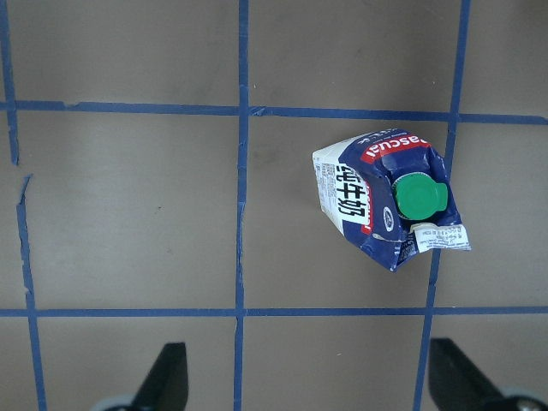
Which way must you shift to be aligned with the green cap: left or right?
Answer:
right
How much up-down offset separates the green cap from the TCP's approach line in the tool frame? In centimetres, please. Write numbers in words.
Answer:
up five centimetres
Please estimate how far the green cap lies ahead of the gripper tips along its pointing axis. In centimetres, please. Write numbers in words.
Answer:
eleven centimetres
